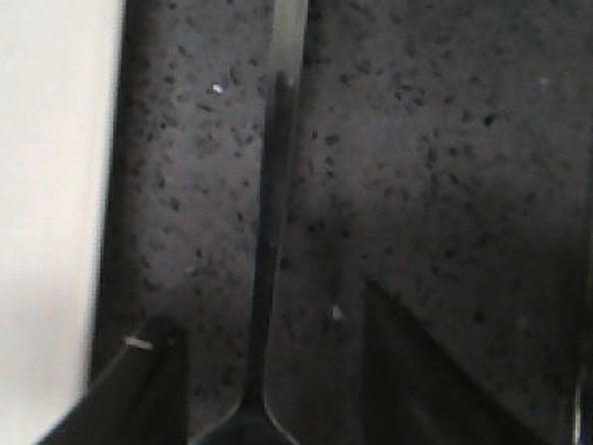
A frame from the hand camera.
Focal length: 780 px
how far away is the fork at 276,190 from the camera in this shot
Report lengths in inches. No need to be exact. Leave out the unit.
7
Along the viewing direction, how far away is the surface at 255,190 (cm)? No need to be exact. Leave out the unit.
17
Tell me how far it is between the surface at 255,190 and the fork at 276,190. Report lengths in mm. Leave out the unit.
4
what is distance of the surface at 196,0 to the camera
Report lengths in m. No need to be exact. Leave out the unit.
0.16
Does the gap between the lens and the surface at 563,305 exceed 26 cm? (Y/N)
N.
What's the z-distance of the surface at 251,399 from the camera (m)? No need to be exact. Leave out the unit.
0.16
